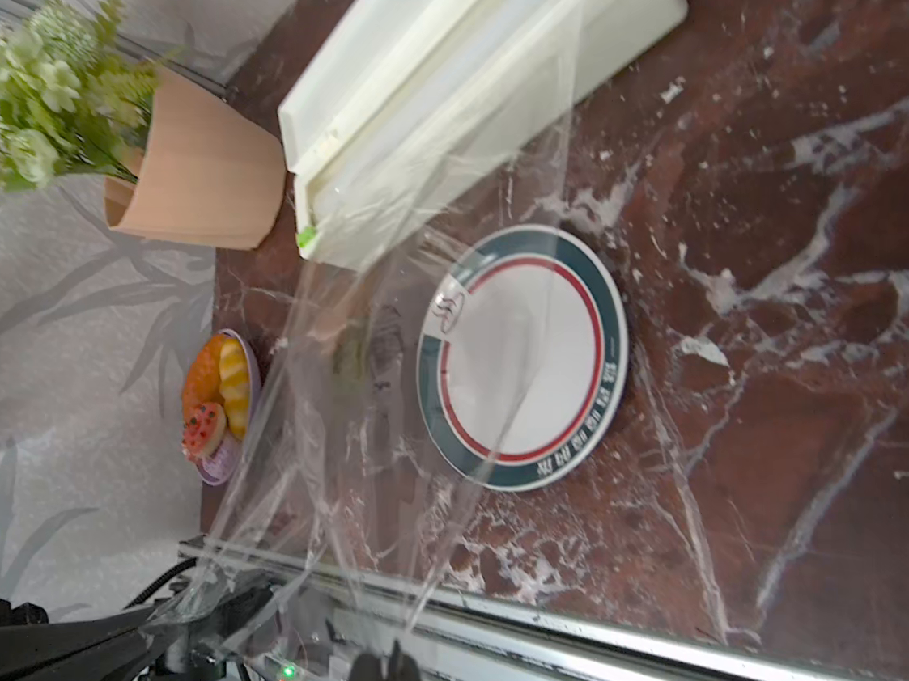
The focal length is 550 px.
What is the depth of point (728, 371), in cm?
30.7
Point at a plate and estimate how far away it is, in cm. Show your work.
Position in the image: (524, 332)
Edge pixels: (522, 226), (522, 490)
Span in the image = 490 - 226 = 264 px
Physical span ≈ 18.8 cm
Depth = focal length · physical span / span in the image = 550 · 18.8 / 264 = 39.2 cm
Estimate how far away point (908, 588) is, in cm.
24.2
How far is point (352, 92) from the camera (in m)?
0.49
